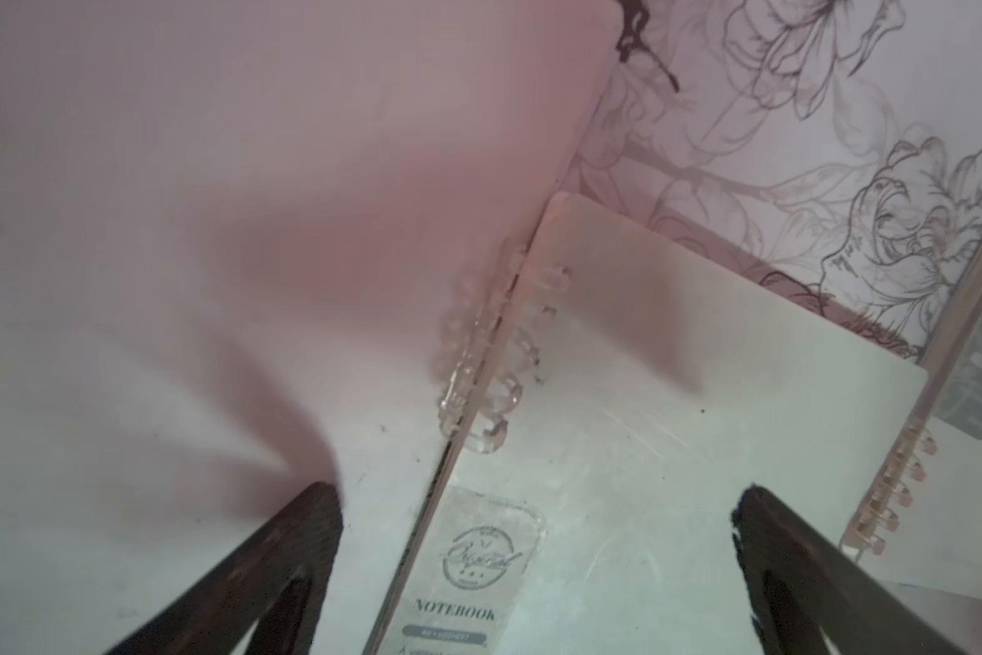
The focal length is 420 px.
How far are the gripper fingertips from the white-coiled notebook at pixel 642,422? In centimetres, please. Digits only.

4.1

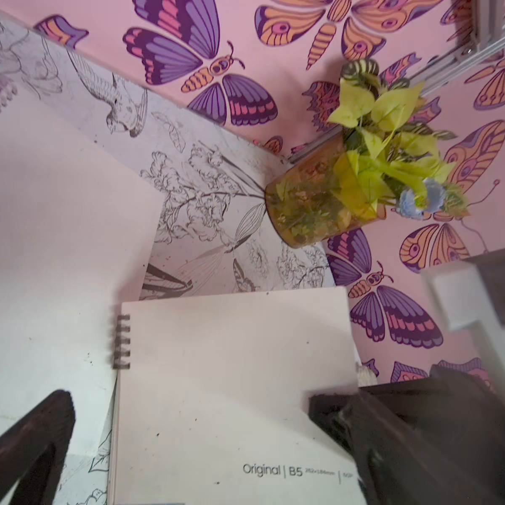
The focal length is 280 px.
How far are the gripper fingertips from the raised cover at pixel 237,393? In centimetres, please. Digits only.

12.7

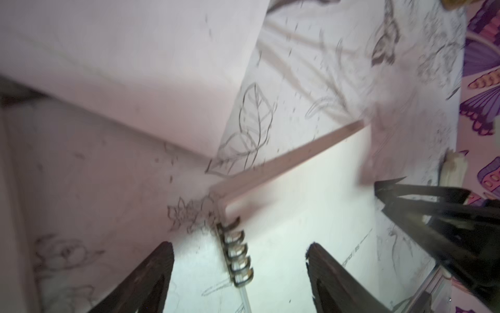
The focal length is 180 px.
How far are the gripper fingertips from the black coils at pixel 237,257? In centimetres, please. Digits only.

2.9

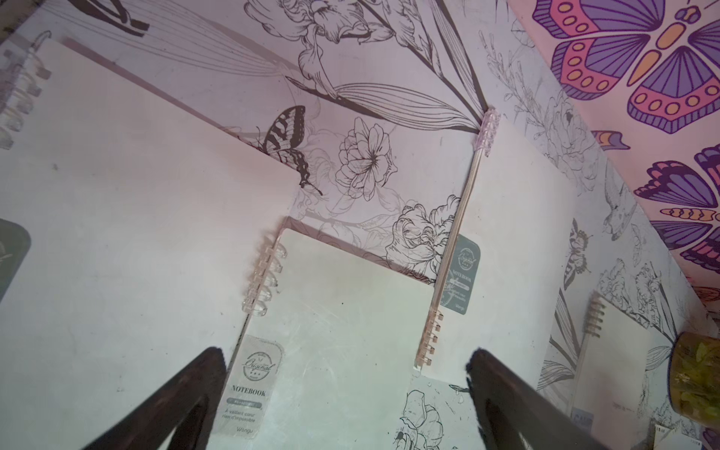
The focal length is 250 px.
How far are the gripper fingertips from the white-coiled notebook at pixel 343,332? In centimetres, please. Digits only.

11.6

